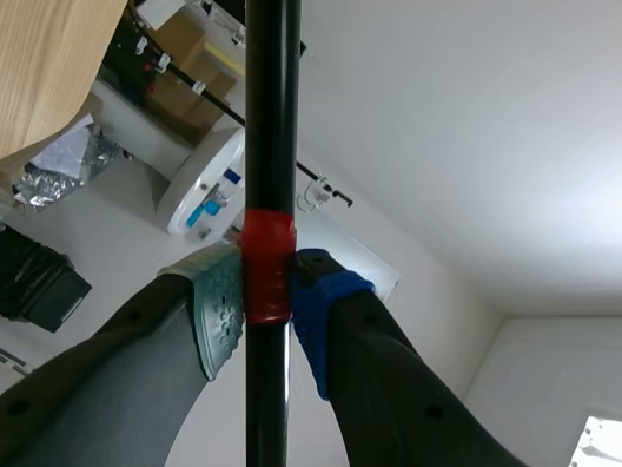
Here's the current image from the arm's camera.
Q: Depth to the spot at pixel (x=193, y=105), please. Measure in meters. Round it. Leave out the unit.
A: 2.2
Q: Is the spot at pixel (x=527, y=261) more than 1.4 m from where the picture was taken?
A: yes
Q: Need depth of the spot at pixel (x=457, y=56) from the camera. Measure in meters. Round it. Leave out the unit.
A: 1.5
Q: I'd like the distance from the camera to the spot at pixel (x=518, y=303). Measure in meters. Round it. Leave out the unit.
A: 2.6
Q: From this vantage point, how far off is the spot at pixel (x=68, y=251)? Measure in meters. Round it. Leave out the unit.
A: 2.2
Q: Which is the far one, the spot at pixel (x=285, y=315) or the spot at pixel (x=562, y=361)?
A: spot at pixel (x=562, y=361)
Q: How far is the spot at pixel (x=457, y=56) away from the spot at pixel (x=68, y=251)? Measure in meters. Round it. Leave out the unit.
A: 1.9
